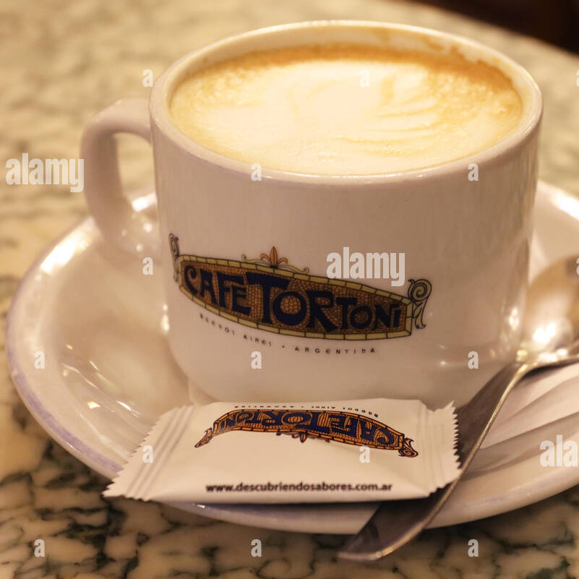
Prompt: What's the real length of the sugar packet at (293, 452), longest dimension? Roughly is fine.
Response: 6 centimetres

Prompt: From this photo, how wide is the white coffee cup at (322, 224)? Roughly is fine.
Response: 8 centimetres

Prompt: The metal spoon at (548, 342) vs the sugar packet at (293, 452), which is nearer the lens?
Response: the sugar packet

Prompt: Depth estimate for the cup rim at (360, 178), please. Roughly is fine.
Response: 26 centimetres

Prompt: How long would the cup rim at (360, 178) be if I held it up to a ruler? Roughly is fine.
Response: 8 centimetres

Prompt: Which is closer: the white saucer at (148, 380), the white coffee cup at (322, 224)?
Response: the white coffee cup

